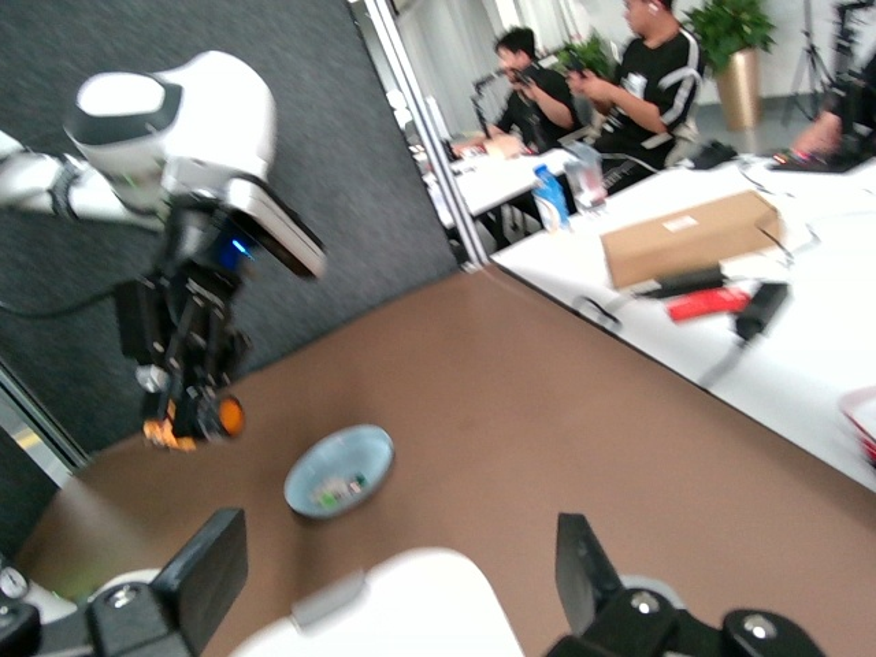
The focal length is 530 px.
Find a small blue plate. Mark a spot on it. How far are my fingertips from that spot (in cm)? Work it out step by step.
Where the fingertips would meet: pixel (406, 524), depth ≈ 16.4 cm
Small blue plate: pixel (338, 472), depth ≈ 84.4 cm
Ahead = object depth - fingertip depth = 84.4 - 16.4 = 68.0 cm
Right of the fingertips ≈ -15.3 cm
Down from the fingertips ≈ 16.6 cm
Distance = √(ahead² + right² + down²) = √(68.0² + (-15.3)² + 16.6²) = 71.6 cm
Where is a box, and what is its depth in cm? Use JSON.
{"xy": [691, 238], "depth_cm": 97.7}
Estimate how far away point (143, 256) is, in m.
1.33
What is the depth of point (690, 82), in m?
2.41
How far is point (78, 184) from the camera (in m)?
0.60
